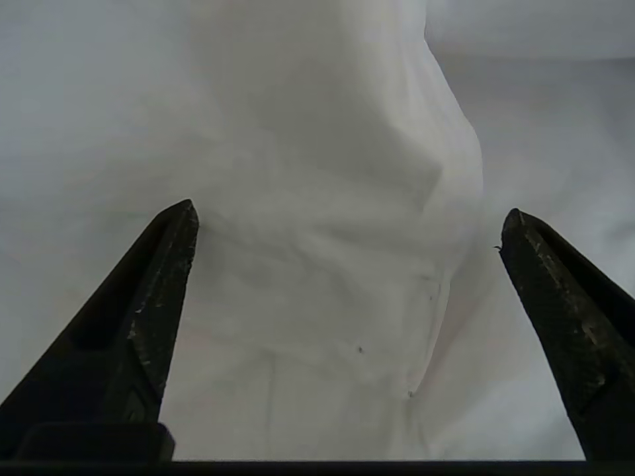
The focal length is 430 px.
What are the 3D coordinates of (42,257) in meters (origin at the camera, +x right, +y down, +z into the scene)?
(-0.096, 0.007, 0.148)

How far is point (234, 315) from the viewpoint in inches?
5.51

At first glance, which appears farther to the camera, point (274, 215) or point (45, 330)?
point (45, 330)

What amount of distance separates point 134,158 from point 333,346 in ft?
0.282

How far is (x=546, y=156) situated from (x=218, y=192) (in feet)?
0.352

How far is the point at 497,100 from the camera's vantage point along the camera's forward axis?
145mm

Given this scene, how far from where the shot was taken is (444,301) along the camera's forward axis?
5.37 inches

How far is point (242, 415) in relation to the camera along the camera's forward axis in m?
0.149

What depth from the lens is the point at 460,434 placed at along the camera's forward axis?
0.139 metres

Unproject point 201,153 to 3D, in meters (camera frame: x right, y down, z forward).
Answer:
(-0.037, -0.026, 0.135)

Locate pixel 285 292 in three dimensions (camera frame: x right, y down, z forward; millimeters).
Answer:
(-10, 17, 135)

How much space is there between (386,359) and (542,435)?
57mm

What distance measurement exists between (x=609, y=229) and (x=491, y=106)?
5.6cm

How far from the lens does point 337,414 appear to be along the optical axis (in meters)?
0.137

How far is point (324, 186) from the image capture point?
0.129m

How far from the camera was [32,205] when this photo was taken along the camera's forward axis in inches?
5.56

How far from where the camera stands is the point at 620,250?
0.137 metres

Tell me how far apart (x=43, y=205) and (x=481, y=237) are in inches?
5.65

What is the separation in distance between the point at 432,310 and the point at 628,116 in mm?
90
